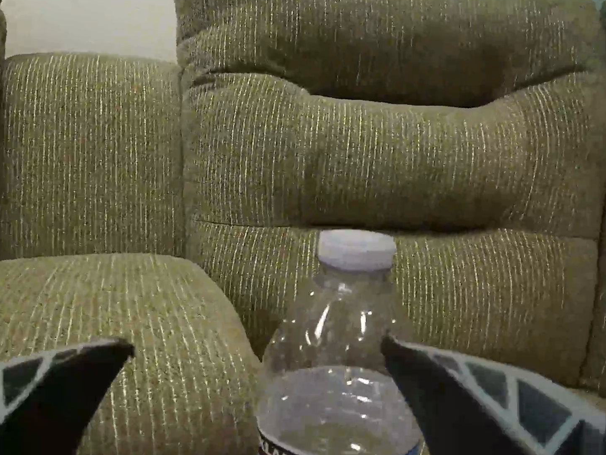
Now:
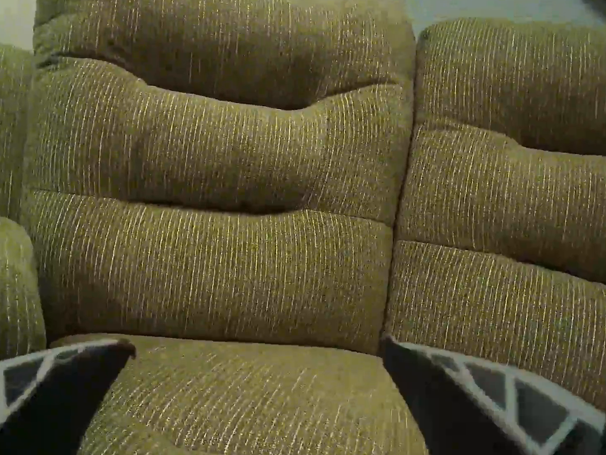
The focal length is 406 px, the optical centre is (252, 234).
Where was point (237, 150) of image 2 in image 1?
[424, 165]
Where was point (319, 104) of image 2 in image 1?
[509, 100]
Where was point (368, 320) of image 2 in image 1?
[575, 354]
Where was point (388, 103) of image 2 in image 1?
[591, 97]
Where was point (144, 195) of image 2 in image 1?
[319, 218]
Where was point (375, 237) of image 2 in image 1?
[585, 258]
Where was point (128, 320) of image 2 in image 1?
hidden
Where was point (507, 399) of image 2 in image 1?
on the gripper
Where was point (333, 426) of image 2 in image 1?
out of view
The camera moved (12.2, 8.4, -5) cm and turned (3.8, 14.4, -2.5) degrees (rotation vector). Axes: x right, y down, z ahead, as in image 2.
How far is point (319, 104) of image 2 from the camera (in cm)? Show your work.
Match in image 1: (509, 100)
Lens distortion: too large to triangulate
Estimated depth ≈ 71.8 cm
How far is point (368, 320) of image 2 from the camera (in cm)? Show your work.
Match in image 1: (575, 354)
Lens distortion: too large to triangulate
Estimated depth ≈ 66.6 cm
